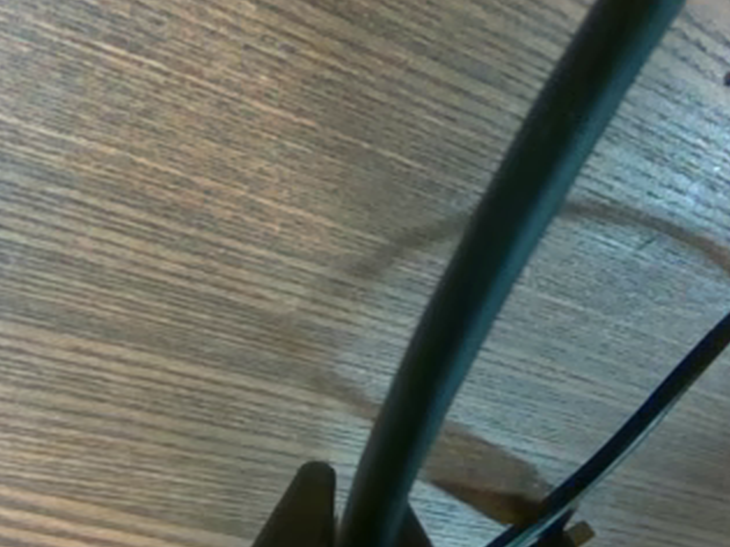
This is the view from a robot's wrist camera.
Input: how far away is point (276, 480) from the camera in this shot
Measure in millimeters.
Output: 155 mm
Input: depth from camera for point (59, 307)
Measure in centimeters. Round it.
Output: 13 cm
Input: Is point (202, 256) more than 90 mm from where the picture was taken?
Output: yep
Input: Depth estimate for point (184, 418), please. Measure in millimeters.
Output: 142 mm
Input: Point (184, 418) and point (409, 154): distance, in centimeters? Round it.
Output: 6 cm
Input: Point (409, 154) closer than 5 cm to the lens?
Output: nope
